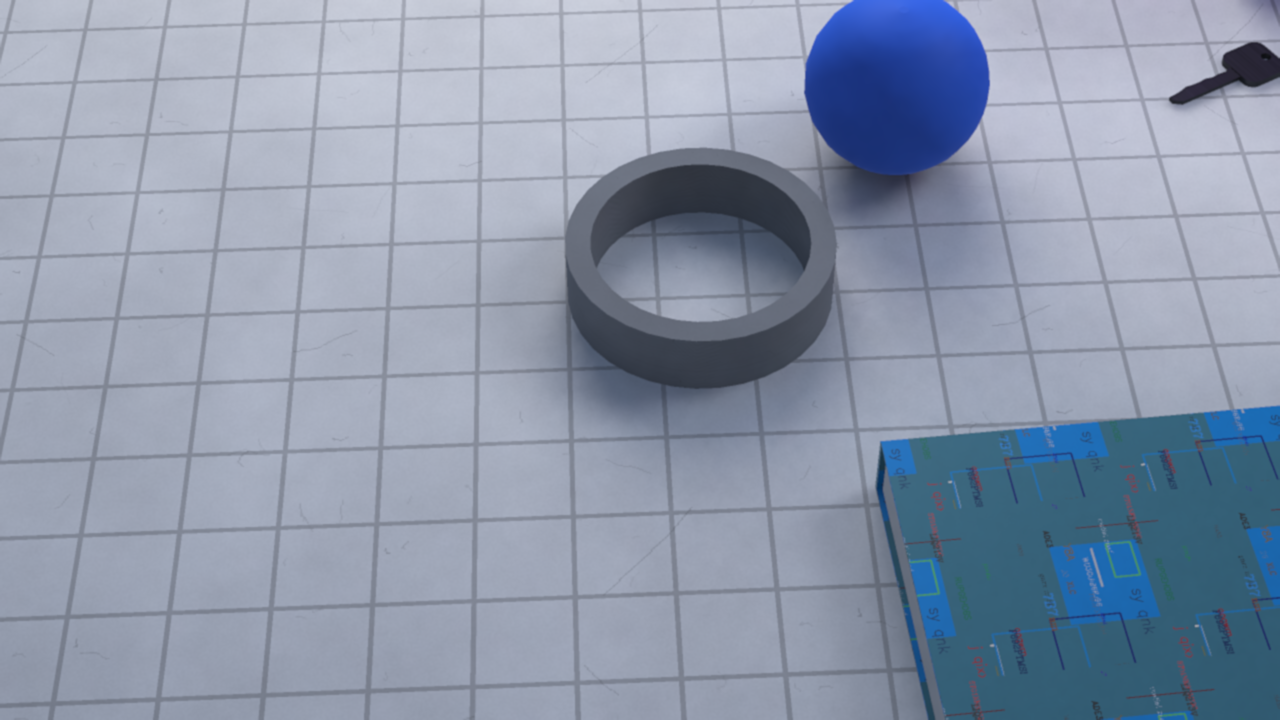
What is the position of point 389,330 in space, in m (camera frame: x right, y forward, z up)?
(-0.087, 0.746, 0.010)

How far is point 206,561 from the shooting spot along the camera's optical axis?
2.236 feet

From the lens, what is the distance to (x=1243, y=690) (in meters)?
0.617

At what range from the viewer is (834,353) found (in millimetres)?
737

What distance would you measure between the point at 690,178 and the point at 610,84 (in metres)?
0.079

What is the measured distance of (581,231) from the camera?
2.439ft

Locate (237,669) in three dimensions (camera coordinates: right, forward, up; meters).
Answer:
(-0.122, 0.654, -0.094)

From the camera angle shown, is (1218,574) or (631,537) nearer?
(1218,574)

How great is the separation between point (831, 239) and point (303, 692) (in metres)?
0.237

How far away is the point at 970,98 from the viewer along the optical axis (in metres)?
0.757

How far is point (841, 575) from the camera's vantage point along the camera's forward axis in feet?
2.215

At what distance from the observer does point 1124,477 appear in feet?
2.195

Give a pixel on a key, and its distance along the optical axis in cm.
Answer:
(1237, 68), 82.8 cm

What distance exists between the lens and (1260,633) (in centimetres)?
63.0

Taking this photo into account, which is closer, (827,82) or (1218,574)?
(1218,574)

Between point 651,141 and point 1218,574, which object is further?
point 651,141

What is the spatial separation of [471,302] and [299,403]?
7.2 cm

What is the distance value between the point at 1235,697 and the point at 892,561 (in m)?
0.115
